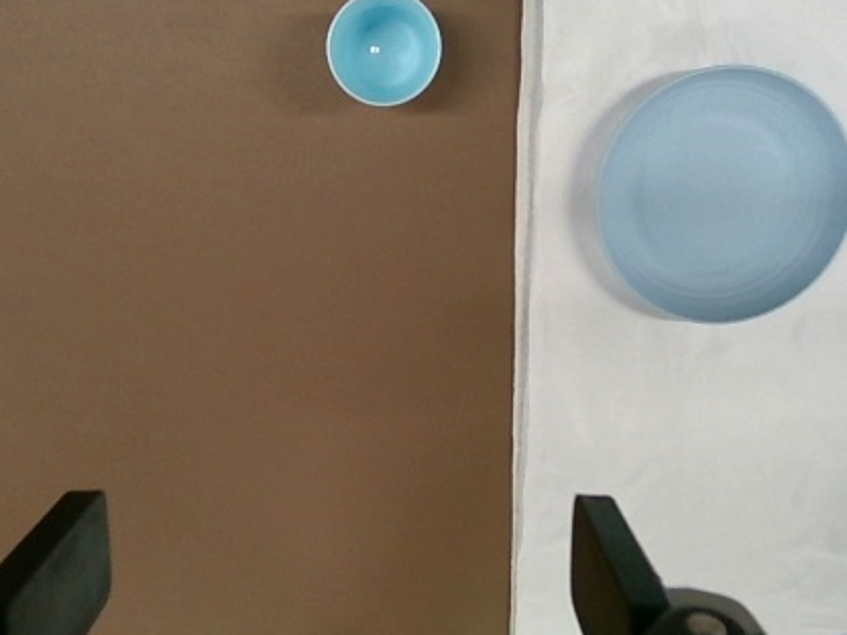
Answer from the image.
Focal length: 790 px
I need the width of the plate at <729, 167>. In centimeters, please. 20.0 centimeters
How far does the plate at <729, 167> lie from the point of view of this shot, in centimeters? 60.9 centimeters
